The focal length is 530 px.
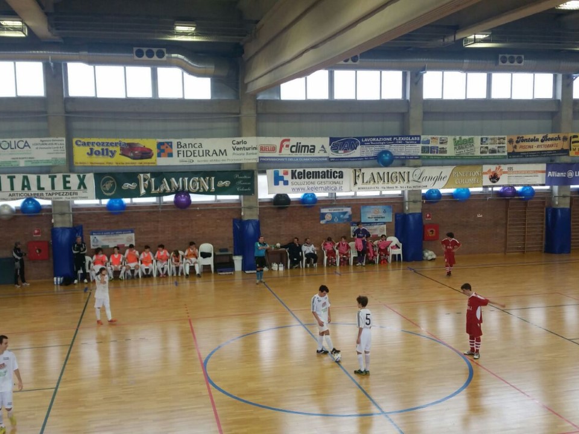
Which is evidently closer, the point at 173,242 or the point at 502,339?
the point at 502,339

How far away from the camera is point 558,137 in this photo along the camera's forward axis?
23.4 metres

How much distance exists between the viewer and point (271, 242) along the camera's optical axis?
2221 centimetres

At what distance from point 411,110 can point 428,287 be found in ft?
27.4

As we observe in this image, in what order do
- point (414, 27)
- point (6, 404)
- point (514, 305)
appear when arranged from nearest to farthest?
1. point (6, 404)
2. point (414, 27)
3. point (514, 305)

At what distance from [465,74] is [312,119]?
7.19 meters

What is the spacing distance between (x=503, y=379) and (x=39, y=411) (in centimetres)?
845

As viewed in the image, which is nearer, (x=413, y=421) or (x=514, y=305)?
(x=413, y=421)

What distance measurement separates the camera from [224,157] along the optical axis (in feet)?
67.8

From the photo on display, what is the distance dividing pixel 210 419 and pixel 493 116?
65.8ft

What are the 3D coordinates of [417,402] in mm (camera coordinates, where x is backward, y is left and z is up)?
(-9232, -2224, -3221)

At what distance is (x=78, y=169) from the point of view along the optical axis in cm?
2025

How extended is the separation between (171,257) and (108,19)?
8872mm

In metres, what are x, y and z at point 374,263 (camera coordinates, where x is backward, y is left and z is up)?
(-22.71, -3.64, -2.00)

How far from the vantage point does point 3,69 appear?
19419mm

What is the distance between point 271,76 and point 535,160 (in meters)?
14.2

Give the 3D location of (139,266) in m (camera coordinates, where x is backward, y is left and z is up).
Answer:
(-20.21, 5.75, -1.88)

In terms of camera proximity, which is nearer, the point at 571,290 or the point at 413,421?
the point at 413,421

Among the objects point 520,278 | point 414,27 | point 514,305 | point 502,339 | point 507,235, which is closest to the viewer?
point 414,27

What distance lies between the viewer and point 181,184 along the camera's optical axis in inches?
799

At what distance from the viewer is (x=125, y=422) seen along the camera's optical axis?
8624 mm

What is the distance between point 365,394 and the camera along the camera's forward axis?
955 centimetres

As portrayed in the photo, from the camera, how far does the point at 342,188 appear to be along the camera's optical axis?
21.7m
